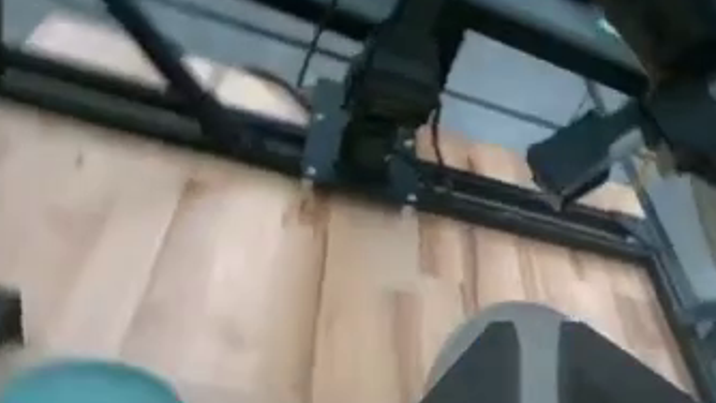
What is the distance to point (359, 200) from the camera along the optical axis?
2.443 ft

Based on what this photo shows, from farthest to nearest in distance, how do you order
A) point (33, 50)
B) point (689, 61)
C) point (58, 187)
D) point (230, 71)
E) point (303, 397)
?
point (230, 71), point (33, 50), point (58, 187), point (303, 397), point (689, 61)

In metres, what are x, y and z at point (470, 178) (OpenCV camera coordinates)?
(0.136, -0.026, 0.818)

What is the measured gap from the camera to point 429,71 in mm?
661

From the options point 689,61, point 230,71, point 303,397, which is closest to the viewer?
point 689,61

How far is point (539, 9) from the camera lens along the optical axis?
976 mm

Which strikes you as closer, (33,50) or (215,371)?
(215,371)

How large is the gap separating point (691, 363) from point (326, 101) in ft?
1.635

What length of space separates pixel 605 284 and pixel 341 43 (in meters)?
0.516

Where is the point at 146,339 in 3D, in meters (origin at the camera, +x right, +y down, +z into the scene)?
(-0.151, 0.102, 0.540)

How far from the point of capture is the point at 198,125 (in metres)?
0.731

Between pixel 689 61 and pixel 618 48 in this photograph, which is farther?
pixel 618 48

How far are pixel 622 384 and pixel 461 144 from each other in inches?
33.06

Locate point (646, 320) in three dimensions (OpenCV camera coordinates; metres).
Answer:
(0.320, 0.133, 0.726)

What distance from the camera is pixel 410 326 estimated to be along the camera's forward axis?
621 mm

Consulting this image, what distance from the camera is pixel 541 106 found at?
309.3 cm

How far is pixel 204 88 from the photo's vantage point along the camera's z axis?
2.321 ft

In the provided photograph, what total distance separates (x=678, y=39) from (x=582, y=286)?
0.542 metres

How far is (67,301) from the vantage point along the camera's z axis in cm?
54.8

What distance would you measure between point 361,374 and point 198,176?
0.858 ft

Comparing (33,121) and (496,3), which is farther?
(496,3)

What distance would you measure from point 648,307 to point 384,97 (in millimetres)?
382

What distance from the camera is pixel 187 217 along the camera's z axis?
0.653 meters
